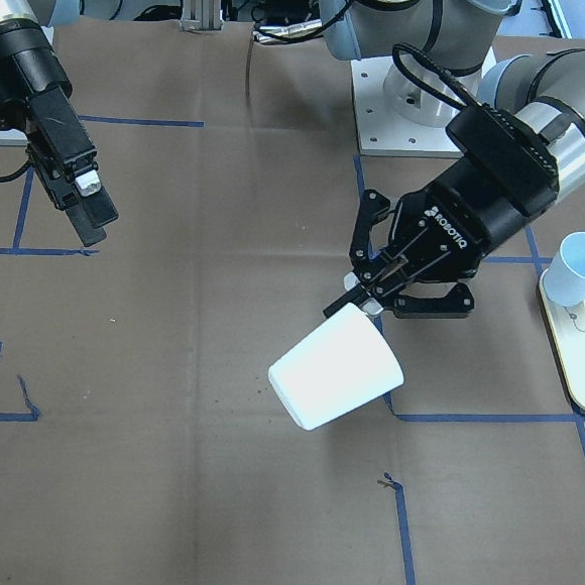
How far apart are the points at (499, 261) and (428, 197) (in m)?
0.490
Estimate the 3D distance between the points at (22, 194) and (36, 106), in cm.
52.7
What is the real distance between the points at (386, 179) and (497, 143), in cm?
59.1
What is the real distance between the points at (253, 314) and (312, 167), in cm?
26.9
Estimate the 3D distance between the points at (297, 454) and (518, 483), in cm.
26.4
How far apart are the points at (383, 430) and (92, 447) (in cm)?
35.1
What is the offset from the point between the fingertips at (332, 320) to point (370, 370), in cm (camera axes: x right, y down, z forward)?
2.5, 3.7, -2.9
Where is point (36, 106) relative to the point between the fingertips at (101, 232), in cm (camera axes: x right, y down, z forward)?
-3.1, -8.3, -7.5
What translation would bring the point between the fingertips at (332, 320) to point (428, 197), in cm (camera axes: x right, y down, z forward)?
7.4, -9.6, -0.7
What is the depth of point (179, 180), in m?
1.034
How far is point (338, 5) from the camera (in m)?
0.911
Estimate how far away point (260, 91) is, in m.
1.128
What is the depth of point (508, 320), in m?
0.943
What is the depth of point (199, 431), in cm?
84.4
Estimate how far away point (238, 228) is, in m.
0.994
